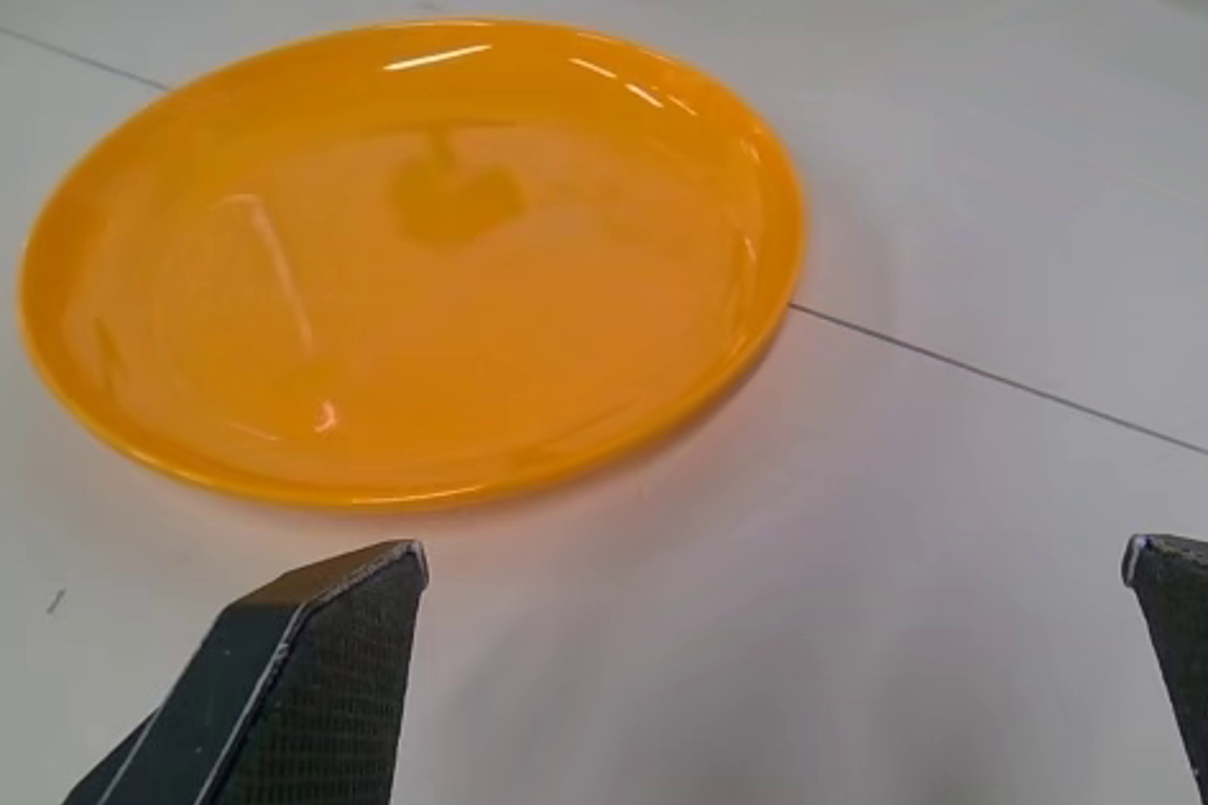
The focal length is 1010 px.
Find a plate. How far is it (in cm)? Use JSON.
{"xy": [409, 264], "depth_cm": 29.2}
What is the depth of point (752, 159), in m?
0.297
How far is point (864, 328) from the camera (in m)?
0.284
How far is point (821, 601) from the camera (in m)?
0.220
